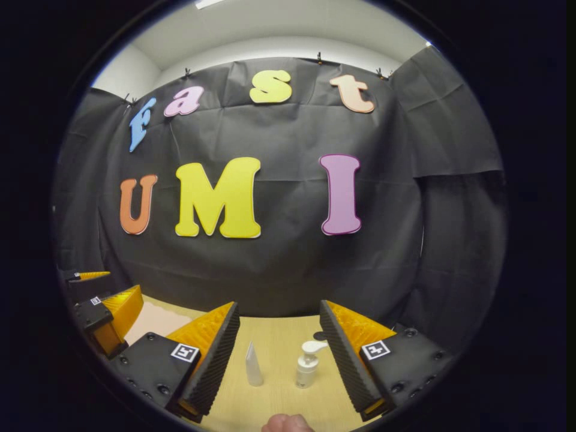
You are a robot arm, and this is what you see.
Q: I want the depth gap: how far behind the spot at (327, 365) is the spot at (322, 156)? Answer in a sentence.
A: The spot at (322, 156) is farther by 304 millimeters.
Q: how far between the spot at (318, 248) and the spot at (327, 365)
Tell me briefly.
A: Just about 476 millimeters.
Q: how far away is the spot at (160, 238) from the camera in this shot
Tell me briefly.
A: Maybe 739 millimeters.
Q: Give me the range from the camera to the spot at (244, 104). Tell me briefly.
A: Looks like 731 millimeters.
Q: So how far away from us is the spot at (318, 248) in this picture? Tell me briefly.
A: Depth: 718 millimeters.
